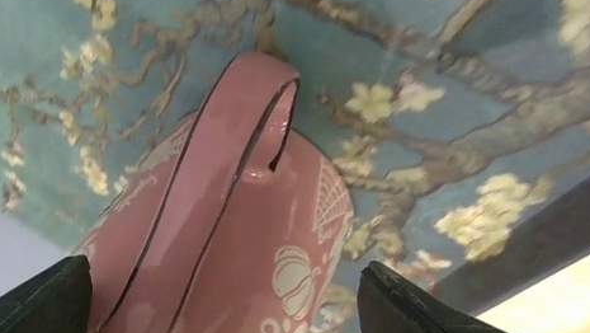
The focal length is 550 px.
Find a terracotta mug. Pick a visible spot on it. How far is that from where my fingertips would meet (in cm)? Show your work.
Where the fingertips would meet: pixel (219, 276), depth ≈ 14.9 cm
Terracotta mug: pixel (212, 245), depth ≈ 14.7 cm
Forward = object depth − fingertip depth = 14.7 − 14.9 = -0.2 cm
Right of the fingertips ≈ -0.2 cm
Down from the fingertips ≈ -0.8 cm
Distance = √(forward² + right² + down²) = √((-0.2)² + (-0.2)² + (-0.8)²) = 0.8 cm
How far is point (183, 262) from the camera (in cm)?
14.0
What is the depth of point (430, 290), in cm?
22.2
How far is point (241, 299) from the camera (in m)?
0.148
